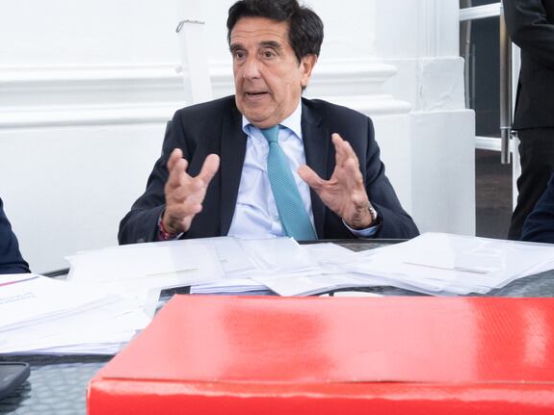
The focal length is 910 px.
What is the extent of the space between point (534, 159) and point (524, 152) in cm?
6

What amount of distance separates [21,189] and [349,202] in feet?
4.86

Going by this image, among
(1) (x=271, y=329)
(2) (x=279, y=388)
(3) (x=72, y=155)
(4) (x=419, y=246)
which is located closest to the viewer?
(2) (x=279, y=388)

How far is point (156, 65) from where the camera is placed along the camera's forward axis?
3.21 meters

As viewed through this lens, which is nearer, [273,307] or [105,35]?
[273,307]

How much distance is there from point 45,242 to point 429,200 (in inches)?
69.8

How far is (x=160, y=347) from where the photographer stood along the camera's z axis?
2.42ft

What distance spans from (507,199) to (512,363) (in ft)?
14.2

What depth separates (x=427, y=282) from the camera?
134cm

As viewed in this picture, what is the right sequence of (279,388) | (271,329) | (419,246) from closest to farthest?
(279,388), (271,329), (419,246)

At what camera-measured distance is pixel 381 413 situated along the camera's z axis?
63 centimetres

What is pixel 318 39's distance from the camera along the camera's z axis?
2523 millimetres

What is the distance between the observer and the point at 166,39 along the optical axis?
324 cm

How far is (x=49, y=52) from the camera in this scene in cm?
310

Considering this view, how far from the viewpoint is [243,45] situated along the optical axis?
7.97ft

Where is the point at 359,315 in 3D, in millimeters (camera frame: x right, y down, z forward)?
(76, 100, 849)

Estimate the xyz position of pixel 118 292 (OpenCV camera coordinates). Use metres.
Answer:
(-0.22, 0.12, 1.23)

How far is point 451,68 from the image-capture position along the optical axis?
4116mm

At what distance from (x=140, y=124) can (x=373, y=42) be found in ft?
3.21

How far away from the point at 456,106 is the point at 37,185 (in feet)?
6.57

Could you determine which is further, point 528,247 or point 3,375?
point 528,247

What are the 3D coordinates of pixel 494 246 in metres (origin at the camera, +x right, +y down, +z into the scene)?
(0.38, 0.07, 1.61)

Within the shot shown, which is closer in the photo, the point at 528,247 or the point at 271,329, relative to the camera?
the point at 271,329
